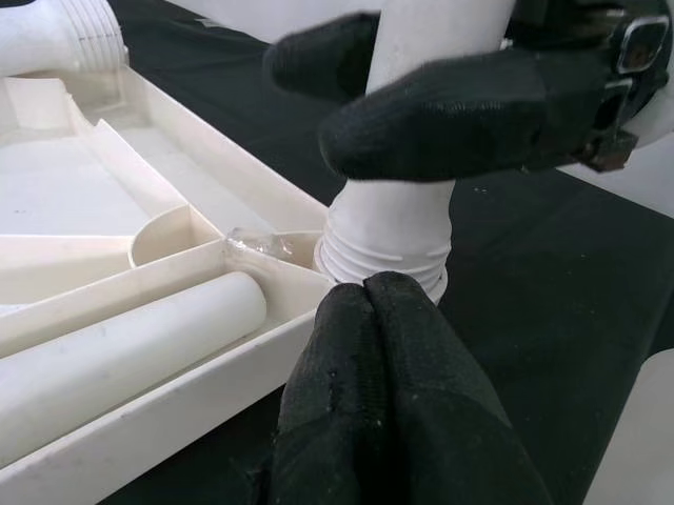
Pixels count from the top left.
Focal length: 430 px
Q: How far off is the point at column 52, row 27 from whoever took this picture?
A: It's roughly 291 millimetres from the lens.
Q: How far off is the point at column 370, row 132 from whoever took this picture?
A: It's roughly 94 millimetres from the lens.
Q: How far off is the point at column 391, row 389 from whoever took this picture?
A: It's roughly 63 millimetres from the lens.
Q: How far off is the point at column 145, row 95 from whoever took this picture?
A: It's roughly 341 millimetres from the lens.
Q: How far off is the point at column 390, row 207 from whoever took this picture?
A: It's roughly 160 millimetres from the lens.
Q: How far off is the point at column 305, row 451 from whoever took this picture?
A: It's roughly 57 millimetres from the lens.
